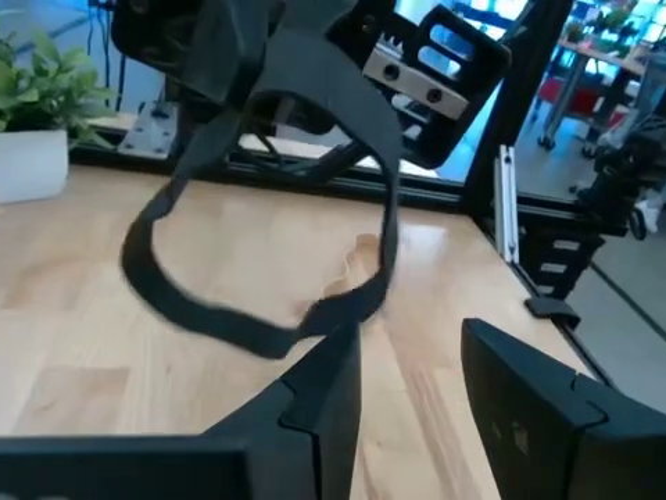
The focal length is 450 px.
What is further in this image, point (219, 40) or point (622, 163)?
point (622, 163)

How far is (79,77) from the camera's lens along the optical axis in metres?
0.377

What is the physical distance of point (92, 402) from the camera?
266 mm

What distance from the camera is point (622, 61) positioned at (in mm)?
3572

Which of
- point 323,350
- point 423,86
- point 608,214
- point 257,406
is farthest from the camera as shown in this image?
point 608,214

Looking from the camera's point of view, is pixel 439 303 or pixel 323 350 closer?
pixel 323 350

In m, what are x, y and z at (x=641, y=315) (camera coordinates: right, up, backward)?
(1.463, -0.312, -2.005)

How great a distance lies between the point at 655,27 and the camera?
11.258ft

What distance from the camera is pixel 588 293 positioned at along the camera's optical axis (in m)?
2.082

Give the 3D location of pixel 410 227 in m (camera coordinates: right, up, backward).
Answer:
(0.094, 0.028, -0.540)

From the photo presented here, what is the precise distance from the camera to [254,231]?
17.98 inches

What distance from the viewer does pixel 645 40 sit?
3.490 meters

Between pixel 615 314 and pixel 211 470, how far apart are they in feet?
7.721

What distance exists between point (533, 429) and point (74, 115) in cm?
42.9

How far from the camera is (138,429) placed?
257 millimetres

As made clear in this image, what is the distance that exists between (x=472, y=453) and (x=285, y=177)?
367mm

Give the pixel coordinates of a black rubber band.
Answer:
(260, 264)

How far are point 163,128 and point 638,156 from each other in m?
0.632
